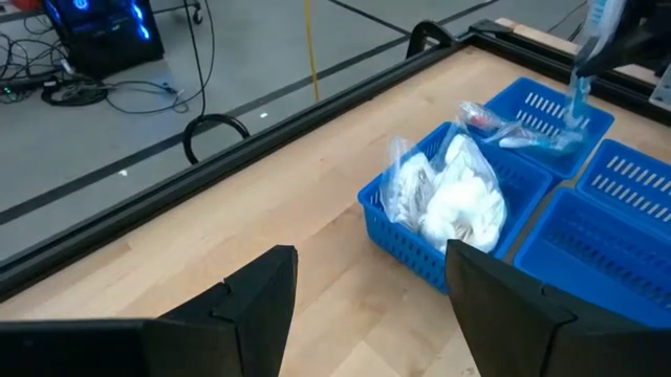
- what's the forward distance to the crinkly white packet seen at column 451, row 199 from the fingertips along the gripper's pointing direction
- about 142mm
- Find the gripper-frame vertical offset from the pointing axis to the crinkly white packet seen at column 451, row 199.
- down 37mm
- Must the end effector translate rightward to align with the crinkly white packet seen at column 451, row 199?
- yes
